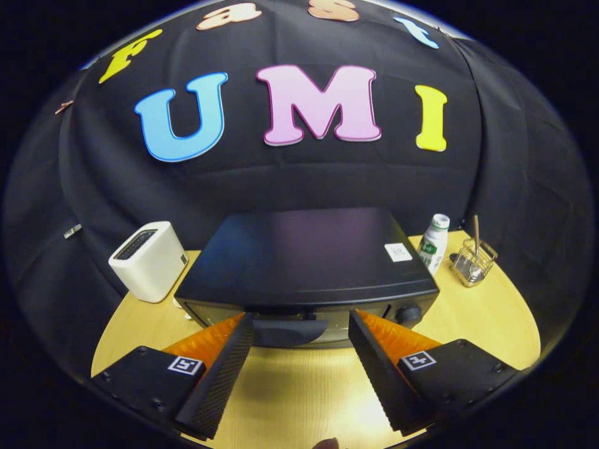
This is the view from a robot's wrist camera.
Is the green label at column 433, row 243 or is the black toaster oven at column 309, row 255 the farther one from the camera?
green label
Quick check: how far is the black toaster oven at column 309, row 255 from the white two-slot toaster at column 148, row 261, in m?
0.392
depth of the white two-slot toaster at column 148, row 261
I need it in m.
0.380
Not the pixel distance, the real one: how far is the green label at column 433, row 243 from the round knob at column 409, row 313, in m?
0.222
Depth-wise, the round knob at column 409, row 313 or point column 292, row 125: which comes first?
round knob at column 409, row 313
